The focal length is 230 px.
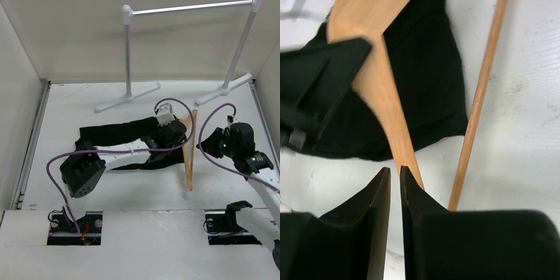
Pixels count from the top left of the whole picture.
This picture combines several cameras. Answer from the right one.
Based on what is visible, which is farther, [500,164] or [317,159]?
[317,159]

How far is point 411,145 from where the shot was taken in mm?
215

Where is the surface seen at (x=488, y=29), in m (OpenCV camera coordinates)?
(0.076, -0.123, 0.261)

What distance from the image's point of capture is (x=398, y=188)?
37.6 cm

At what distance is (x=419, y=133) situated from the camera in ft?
0.973

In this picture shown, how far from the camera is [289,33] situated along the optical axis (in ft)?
1.708

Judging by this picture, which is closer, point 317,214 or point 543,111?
point 543,111

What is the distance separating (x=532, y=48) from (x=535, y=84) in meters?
0.036

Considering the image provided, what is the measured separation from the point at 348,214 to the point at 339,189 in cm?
43.8

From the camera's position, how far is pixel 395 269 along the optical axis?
398mm

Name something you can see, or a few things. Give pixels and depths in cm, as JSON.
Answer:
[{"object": "bottom bar", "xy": [481, 99], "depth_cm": 27.2}]

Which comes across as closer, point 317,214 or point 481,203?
point 481,203

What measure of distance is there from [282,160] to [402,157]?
22.53 inches

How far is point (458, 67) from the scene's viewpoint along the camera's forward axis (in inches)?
10.53

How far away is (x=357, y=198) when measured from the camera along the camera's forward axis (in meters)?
0.090

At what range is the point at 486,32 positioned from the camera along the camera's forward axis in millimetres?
263

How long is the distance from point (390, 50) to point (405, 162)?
16.7 cm

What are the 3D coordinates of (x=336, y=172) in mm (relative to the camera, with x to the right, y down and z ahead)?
(-176, 70, 476)
